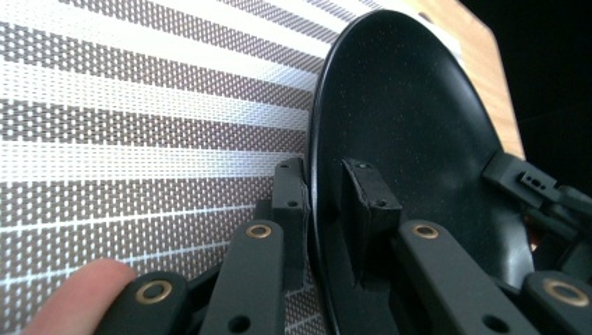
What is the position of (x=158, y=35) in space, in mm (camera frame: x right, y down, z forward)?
(-51, -49, 111)

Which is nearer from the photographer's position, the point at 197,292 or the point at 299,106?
the point at 197,292

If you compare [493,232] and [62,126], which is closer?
[62,126]

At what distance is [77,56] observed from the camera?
9.3 cm

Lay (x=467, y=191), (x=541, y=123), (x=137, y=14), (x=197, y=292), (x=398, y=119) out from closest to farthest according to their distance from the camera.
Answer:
(x=197, y=292) < (x=137, y=14) < (x=398, y=119) < (x=467, y=191) < (x=541, y=123)

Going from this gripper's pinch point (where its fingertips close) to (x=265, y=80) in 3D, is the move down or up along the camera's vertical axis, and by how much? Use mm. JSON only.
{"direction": "up", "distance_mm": 48}

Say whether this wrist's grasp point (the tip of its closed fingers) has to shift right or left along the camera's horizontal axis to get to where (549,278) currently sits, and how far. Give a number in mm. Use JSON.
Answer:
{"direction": "right", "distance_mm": 40}

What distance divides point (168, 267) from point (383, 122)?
0.13m

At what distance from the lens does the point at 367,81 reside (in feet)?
0.55

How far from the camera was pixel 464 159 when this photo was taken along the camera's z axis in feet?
0.69

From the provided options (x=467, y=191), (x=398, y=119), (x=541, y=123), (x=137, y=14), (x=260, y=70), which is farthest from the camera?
(x=541, y=123)

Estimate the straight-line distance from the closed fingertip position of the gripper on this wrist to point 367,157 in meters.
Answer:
0.06

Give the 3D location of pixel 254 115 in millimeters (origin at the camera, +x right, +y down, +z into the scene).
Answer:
(-18, -23, 133)

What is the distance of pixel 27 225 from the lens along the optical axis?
0.08 metres

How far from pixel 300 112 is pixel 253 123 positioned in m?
0.03

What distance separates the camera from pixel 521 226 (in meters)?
0.21

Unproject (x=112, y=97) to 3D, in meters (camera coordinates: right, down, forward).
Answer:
(-0.059, -0.023, 0.097)

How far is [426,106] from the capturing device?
19.6cm

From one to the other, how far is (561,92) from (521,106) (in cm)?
10.4

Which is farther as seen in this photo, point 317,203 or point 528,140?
point 528,140

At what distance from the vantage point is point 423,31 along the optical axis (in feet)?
0.60

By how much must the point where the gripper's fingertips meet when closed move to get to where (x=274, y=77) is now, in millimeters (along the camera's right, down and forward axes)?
(-20, -51, 31)

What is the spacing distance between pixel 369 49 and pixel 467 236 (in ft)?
0.44

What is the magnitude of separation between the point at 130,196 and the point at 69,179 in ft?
0.06

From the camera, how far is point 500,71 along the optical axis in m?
0.43

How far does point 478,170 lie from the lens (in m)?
0.21
